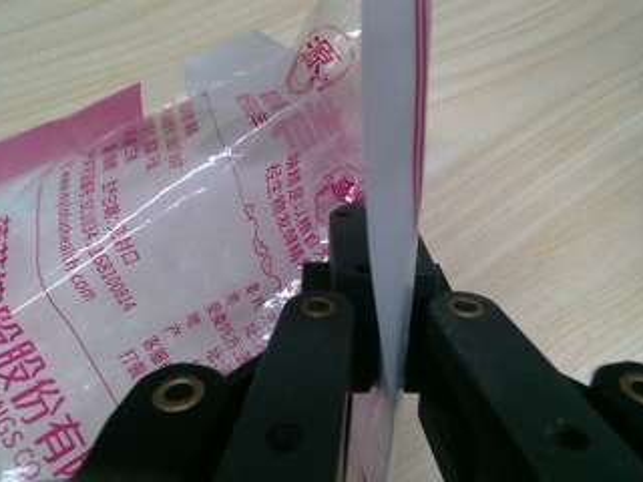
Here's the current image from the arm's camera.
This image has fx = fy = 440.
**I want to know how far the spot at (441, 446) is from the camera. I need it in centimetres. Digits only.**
7

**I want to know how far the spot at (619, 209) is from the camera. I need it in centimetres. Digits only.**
15

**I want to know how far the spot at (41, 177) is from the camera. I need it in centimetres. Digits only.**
14

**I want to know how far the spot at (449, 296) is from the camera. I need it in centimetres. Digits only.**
8

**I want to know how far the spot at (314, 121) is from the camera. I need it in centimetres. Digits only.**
14

